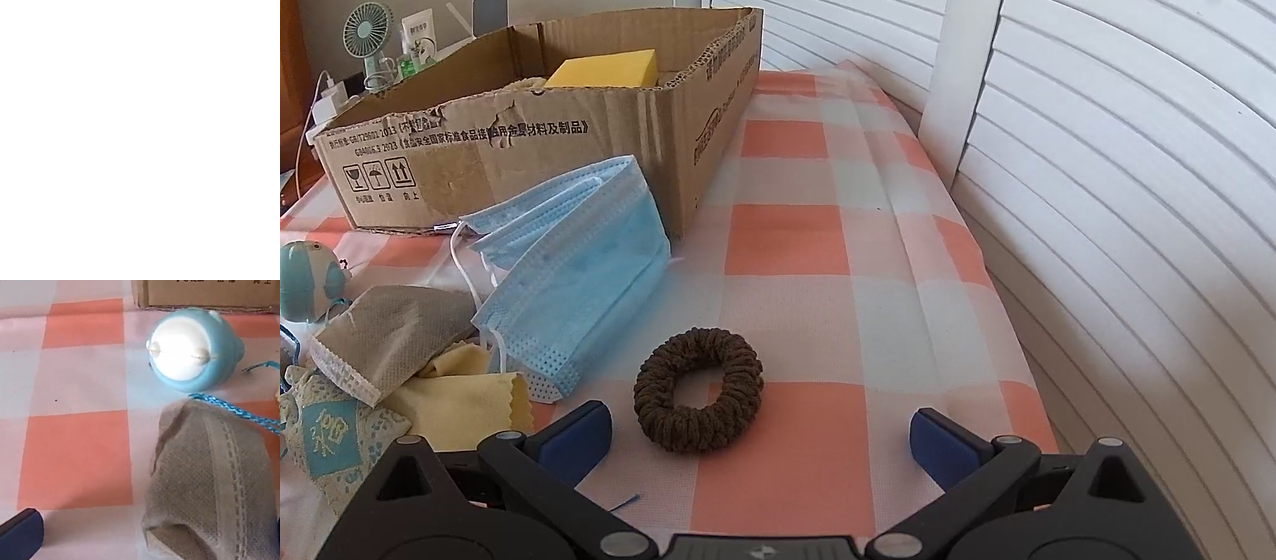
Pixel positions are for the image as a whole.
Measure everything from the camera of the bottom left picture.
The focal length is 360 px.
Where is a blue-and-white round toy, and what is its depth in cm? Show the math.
Position in the image: (189, 351)
Edges: (161, 319), (224, 381)
Size in pixels = sqrt((224 - 161)^2 + (381 - 319)^2) = 88 px
True size: about 4.5 cm
Distance from the camera = focal length * true size / size in pixels = 360 * 4.5 / 88 = 18.4 cm
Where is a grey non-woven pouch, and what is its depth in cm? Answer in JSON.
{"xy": [209, 500], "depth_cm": 13.1}
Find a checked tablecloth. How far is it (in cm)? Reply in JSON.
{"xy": [50, 346], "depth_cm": 22.4}
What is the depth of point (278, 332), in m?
0.237
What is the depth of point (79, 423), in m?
0.187
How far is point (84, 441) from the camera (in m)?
0.179
